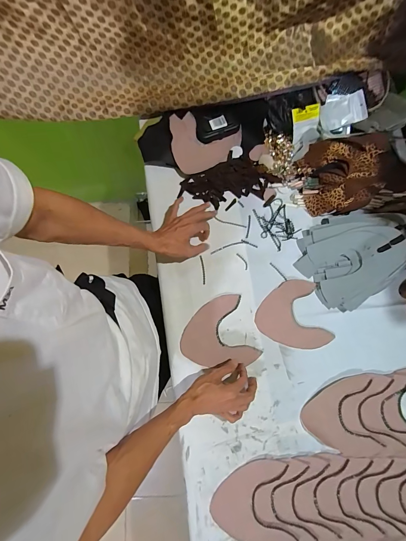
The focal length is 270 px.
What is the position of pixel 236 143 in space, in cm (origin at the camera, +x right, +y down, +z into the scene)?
(8.7, -33.1, 71.2)

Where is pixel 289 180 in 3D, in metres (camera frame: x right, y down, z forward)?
(0.220, -0.230, 0.695)

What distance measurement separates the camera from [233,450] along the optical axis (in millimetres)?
593

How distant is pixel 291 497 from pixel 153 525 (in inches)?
41.28

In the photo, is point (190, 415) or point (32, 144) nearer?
point (190, 415)

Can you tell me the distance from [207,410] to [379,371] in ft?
1.303

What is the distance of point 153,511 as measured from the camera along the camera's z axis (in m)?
1.259

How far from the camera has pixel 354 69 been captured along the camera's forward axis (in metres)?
0.659

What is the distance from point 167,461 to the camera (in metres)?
1.319

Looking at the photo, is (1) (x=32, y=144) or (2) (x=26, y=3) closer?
(2) (x=26, y=3)

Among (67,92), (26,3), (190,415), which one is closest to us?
(190,415)

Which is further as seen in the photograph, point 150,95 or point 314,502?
point 150,95

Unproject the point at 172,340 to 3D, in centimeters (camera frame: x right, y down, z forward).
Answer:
(-7.0, 16.1, 62.6)

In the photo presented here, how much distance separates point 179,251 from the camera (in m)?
0.601

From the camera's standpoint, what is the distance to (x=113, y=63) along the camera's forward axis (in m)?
0.682

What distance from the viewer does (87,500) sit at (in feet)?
0.974

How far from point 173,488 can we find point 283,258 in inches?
49.71

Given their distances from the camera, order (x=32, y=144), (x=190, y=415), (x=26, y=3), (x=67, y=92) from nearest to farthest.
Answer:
(x=190, y=415)
(x=26, y=3)
(x=67, y=92)
(x=32, y=144)

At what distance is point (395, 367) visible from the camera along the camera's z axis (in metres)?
0.614

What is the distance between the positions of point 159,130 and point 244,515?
901mm

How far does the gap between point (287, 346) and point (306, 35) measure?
754 mm

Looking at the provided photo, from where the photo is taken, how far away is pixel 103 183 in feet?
4.579

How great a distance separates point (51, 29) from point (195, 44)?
12.74 inches
